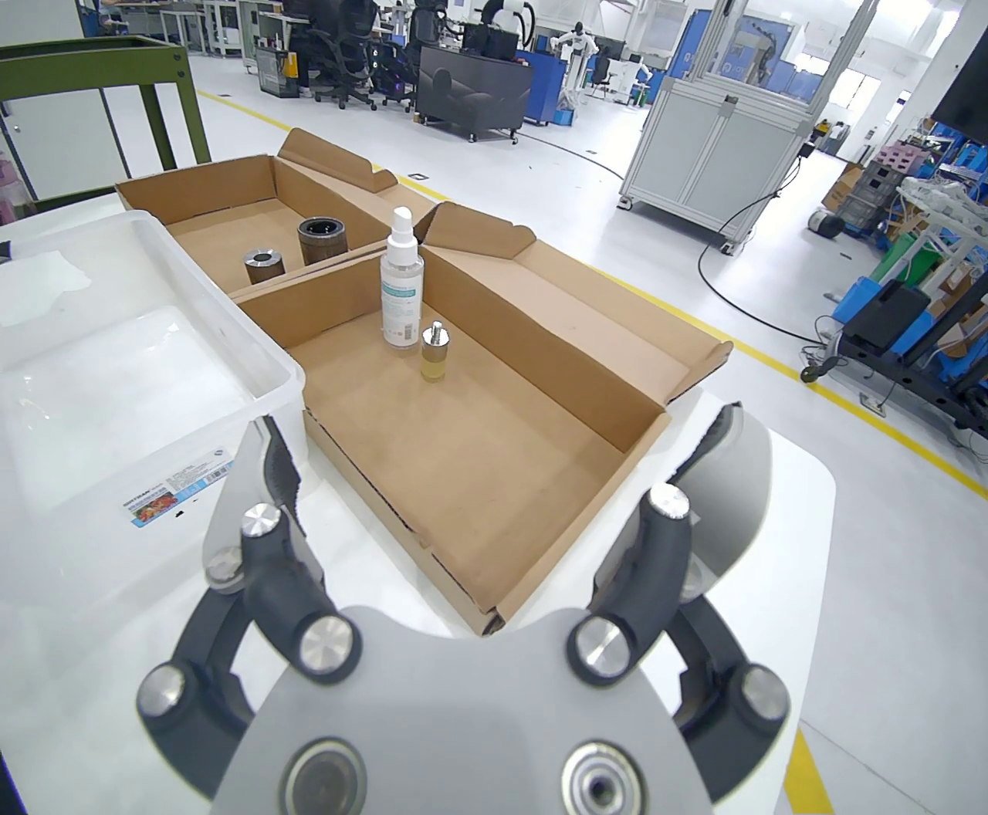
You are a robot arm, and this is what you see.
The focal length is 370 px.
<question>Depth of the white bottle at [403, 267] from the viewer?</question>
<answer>33.5 centimeters</answer>
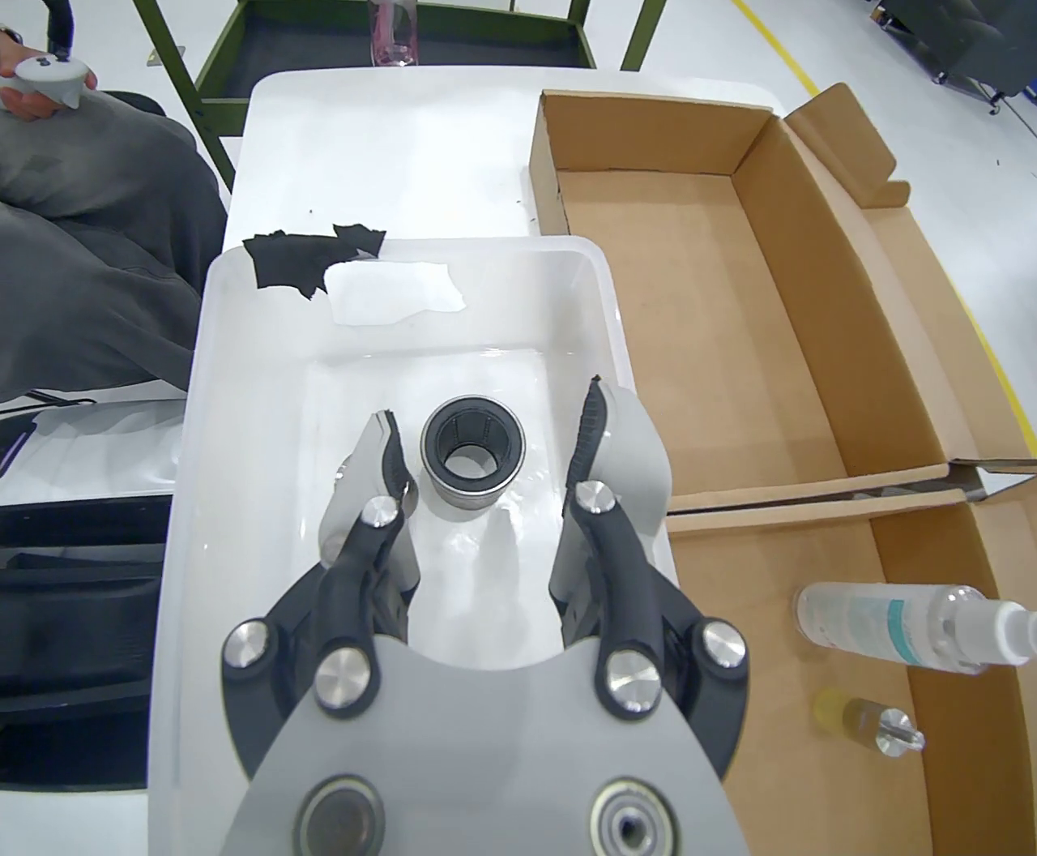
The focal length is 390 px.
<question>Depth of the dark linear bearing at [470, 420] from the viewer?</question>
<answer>20.7 centimeters</answer>
